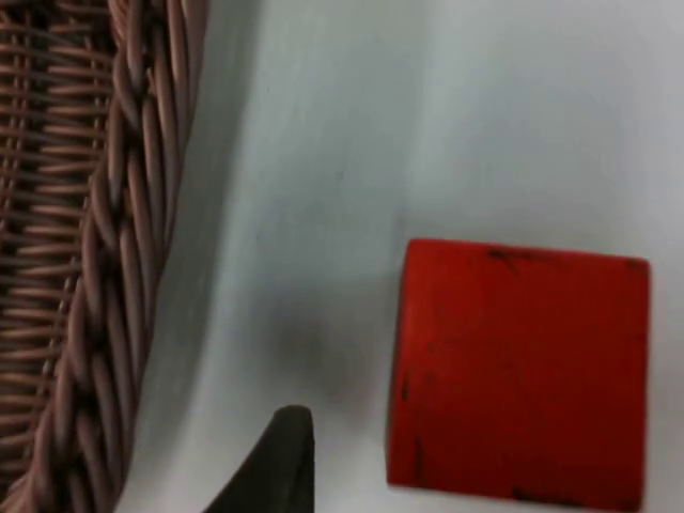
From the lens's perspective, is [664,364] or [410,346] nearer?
[410,346]

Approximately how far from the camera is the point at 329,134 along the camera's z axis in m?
0.187

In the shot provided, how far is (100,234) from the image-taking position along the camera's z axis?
12.1cm

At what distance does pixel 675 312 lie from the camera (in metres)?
0.175

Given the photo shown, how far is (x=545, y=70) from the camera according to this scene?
187 millimetres

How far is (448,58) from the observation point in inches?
7.45

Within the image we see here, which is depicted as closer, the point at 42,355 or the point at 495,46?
the point at 42,355

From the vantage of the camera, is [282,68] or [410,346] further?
[282,68]

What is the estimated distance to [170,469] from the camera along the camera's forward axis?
0.573 feet

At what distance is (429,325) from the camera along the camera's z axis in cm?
12.9

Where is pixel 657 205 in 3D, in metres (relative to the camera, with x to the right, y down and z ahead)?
(0.086, -0.019, 0.179)

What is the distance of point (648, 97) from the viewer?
18.4 cm

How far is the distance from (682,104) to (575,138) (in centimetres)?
3.1

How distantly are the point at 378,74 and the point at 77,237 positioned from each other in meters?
0.095

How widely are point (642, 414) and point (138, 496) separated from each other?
126 mm

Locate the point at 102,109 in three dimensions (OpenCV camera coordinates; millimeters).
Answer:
(-64, -44, 175)

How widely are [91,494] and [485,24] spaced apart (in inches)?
6.26

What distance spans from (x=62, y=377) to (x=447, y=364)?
0.232ft

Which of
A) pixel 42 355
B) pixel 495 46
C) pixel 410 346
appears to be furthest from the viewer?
pixel 495 46

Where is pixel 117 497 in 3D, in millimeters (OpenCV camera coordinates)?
(-42, 42, 123)

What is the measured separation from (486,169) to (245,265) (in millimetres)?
73

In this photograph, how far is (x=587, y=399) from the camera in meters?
0.124

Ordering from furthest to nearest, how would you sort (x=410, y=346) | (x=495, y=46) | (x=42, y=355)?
(x=495, y=46), (x=42, y=355), (x=410, y=346)
